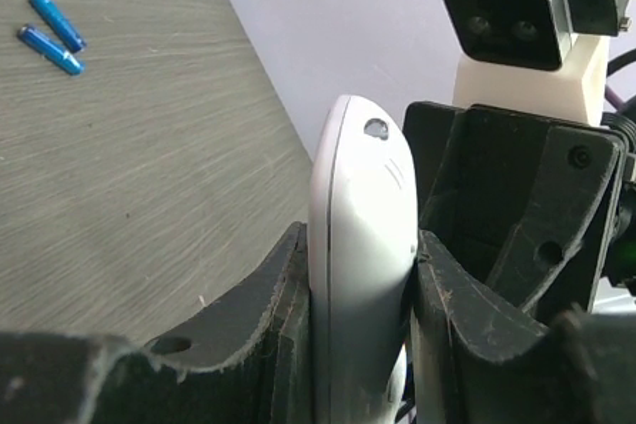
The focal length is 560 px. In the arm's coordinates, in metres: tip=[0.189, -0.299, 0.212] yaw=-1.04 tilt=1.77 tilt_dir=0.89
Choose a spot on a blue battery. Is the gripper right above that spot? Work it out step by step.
Blue battery: pixel (42, 4)
Going straight down, the gripper lands: left of the image
Gap right in the image ≈ -0.121 m, ignoring height (the point only appears right of the landing spot because of the viewpoint)
Gap up in the image ≈ 0.253 m
Image right, in the arm's axes = (cos(yaw), sin(yaw)) = (cos(-1.04), sin(-1.04)) = (0.506, -0.862)
Image up, in the arm's axes = (-sin(yaw), cos(yaw)) = (0.862, 0.506)
Move = gap right * image right + gap up * image up = -0.121 * (0.506, -0.862) + 0.253 * (0.862, 0.506) = (0.157, 0.232) m
Target = tip + move = (0.189, -0.299) + (0.157, 0.232) = (0.346, -0.067) m
Length of the move = sqrt(0.157^2 + 0.232^2) = 0.280 m
Lined up (within 0.02 m)? 0.280 >= 0.02, so no
